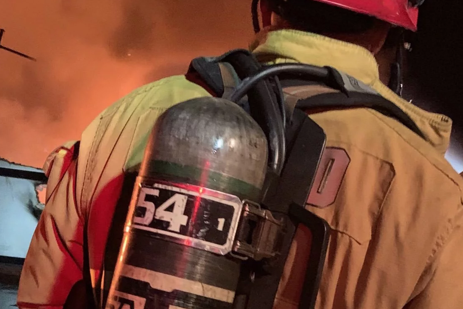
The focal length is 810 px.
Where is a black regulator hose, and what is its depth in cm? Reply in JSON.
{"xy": [262, 105], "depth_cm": 102.5}
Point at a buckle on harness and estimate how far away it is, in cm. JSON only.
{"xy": [258, 233], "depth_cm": 94.8}
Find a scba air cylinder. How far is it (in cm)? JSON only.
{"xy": [171, 291], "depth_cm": 92.8}
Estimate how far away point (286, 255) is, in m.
0.980
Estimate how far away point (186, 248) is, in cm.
93.5
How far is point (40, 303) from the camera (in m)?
1.248
